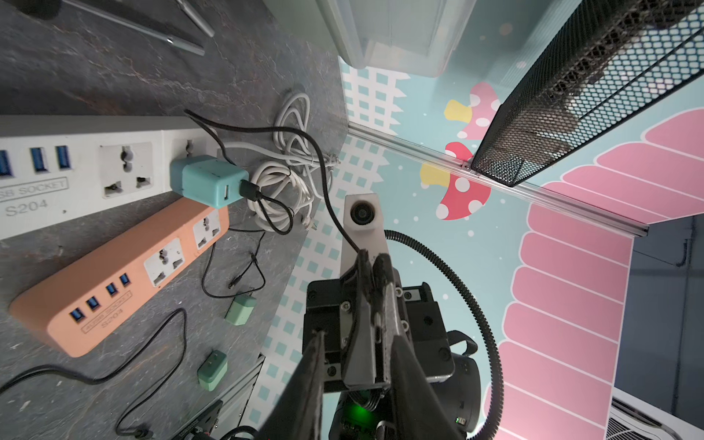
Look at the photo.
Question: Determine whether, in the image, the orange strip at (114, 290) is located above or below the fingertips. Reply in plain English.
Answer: In the image, the orange strip at (114, 290) is above the fingertips.

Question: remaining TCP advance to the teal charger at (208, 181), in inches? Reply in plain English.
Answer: The forward distance from the fingertips along the tool axis to the teal charger at (208, 181) is 4.7 inches.

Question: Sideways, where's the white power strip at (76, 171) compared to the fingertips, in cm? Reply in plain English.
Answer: The arm's lateral step to align the jaws with the white power strip at (76, 171) is 16.1 centimeters to the left.

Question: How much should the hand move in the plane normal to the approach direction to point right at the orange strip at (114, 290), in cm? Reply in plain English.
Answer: The alignment correction needed for the orange strip at (114, 290) in gripper coordinates is 18.5 centimeters to the left and 4.6 centimeters down.

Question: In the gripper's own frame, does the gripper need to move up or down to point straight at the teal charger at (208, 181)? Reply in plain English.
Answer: In the gripper's frame, pointing straight at the teal charger at (208, 181) requires the gripper to move up.

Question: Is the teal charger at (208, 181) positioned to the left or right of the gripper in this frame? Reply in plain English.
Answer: To reach the teal charger at (208, 181), the hand has to go left.

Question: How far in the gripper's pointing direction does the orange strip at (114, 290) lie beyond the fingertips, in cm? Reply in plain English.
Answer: The fingertips would draw even with the orange strip at (114, 290) after a forward move of 8.1 centimeters.

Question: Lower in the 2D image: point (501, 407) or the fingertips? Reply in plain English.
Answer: In the 2D image, point (501, 407) appears lower than the fingertips.

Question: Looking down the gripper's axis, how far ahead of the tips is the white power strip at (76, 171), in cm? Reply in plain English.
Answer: Depth-wise, along the approach, the white power strip at (76, 171) lies in front of the fingers by 7.5 centimeters.

